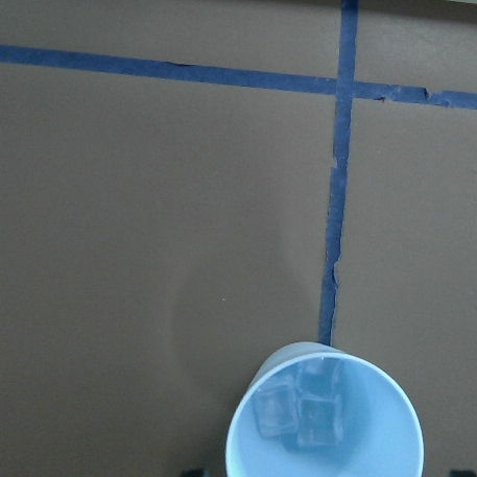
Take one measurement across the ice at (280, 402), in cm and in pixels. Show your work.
Real size ≈ 2.2 cm
Edge pixels: (255, 406), (296, 401)
Size in the image = √((296 - 255)² + (406 - 401)²) = 41 px
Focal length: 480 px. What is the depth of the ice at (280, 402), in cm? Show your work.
Distance from the camera = focal length × real size / size in the image = 480 × 2.2 / 41 = 25.8 cm
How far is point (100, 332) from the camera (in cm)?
26.3
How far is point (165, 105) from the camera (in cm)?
27.3
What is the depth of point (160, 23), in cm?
27.5
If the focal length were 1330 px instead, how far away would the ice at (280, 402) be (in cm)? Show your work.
Distance from the camera = focal length × real size / size in the image = 1330 × 2.2 / 41 = 71.4 cm
